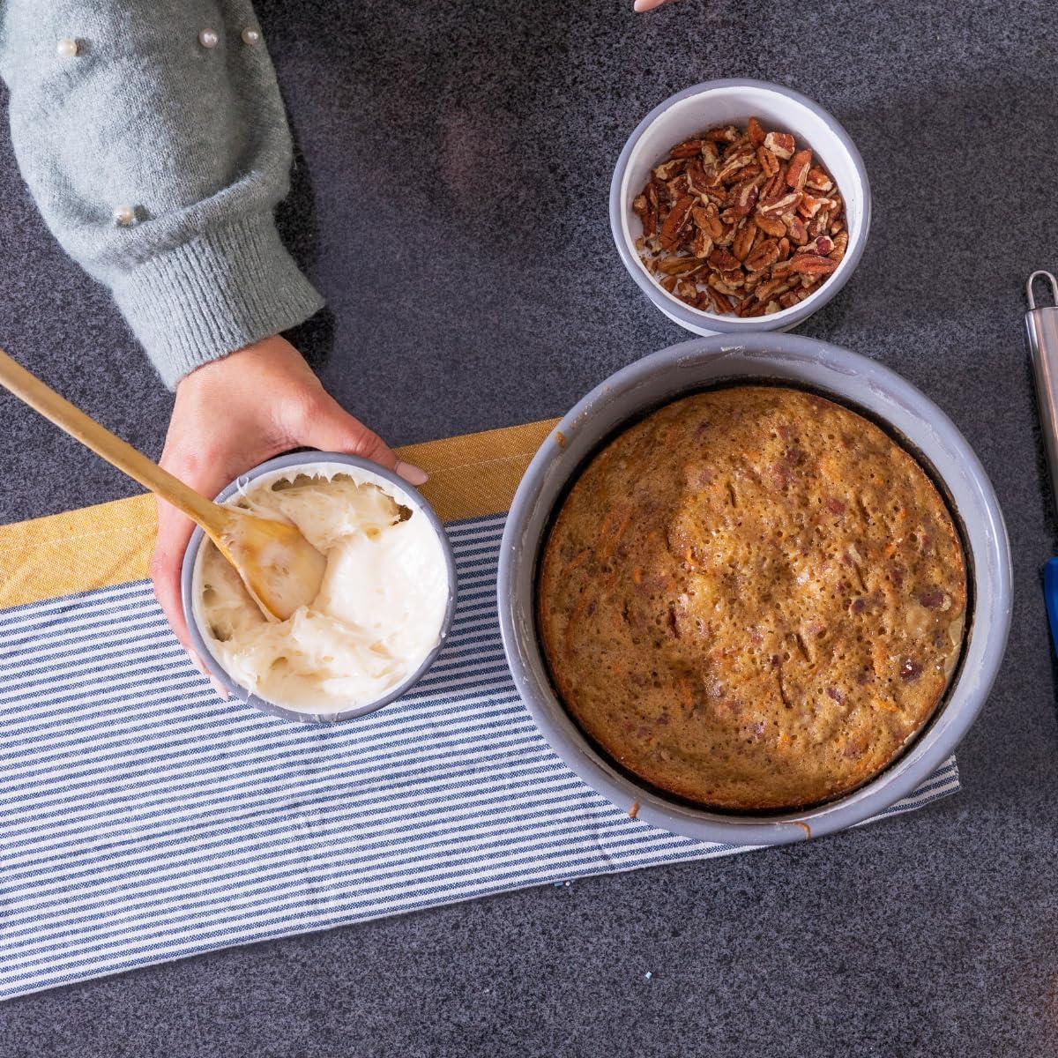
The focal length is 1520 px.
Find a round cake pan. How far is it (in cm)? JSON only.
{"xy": [848, 391], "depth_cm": 69.3}
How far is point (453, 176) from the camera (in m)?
0.809
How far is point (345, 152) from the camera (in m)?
0.810
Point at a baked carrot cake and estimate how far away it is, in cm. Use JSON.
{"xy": [753, 598], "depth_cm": 67.8}
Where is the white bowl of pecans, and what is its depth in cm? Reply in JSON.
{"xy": [739, 207], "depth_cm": 76.1}
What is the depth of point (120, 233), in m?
0.732
